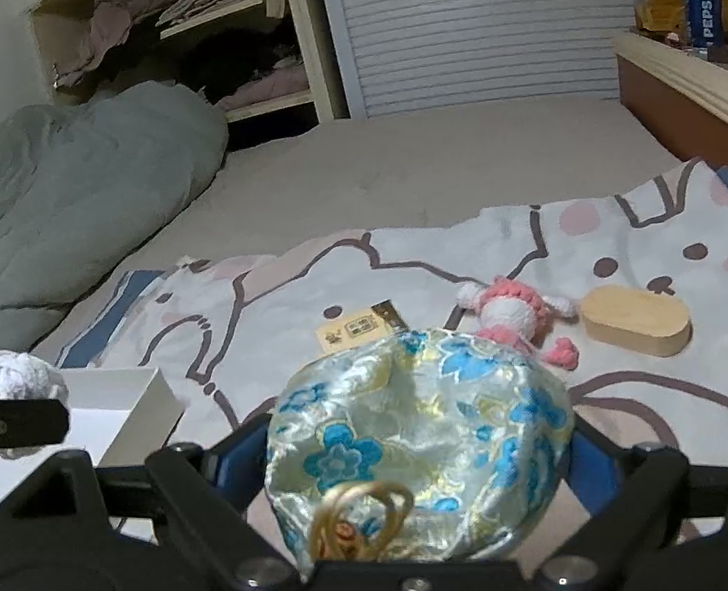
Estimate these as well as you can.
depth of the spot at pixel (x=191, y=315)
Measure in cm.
About 59.2 centimetres.

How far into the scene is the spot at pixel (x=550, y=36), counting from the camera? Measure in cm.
About 96.6 centimetres.

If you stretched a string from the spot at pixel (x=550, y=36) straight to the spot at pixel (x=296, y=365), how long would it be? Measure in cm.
About 91.3 centimetres.

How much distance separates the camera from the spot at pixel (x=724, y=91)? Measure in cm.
About 41.2 centimetres.

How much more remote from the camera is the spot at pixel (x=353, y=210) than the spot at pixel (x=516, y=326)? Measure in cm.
About 36.7 centimetres.

